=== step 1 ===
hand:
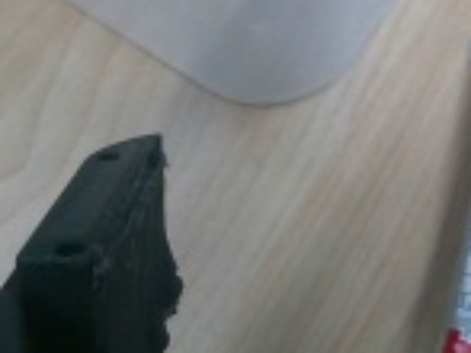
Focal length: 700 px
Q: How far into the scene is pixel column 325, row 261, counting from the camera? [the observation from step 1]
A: 7.1 inches.
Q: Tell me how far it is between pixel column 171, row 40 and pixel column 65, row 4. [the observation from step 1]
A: 1.4 inches.
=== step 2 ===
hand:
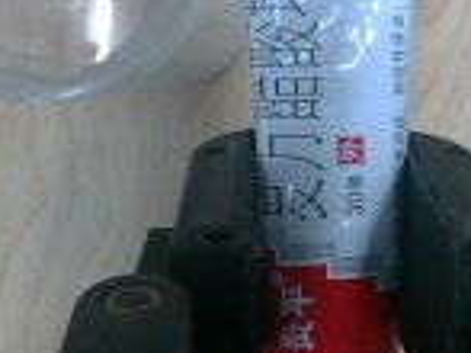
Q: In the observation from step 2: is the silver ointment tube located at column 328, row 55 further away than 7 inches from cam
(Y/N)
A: N.
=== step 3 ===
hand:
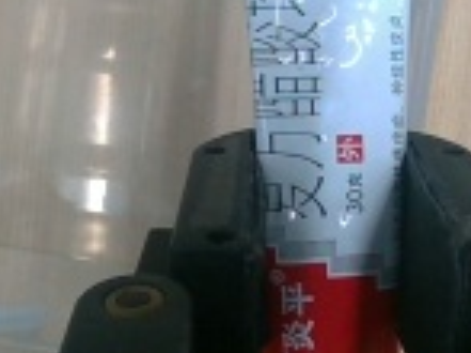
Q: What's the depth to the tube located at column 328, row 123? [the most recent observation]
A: 3.6 inches.
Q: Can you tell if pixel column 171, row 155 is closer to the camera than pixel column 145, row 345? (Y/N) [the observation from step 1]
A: N.
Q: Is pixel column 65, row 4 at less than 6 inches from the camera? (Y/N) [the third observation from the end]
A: N.
